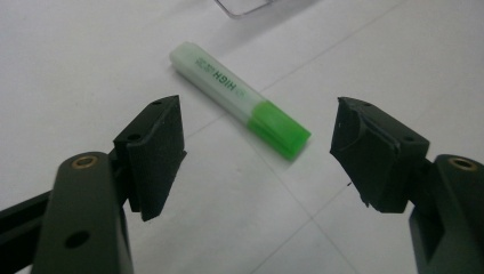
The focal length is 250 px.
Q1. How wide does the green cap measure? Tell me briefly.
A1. Roughly 2.2 centimetres.

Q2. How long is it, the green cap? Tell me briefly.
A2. Looks like 4.1 centimetres.

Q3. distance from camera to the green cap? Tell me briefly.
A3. The camera is 16.5 centimetres from the green cap.

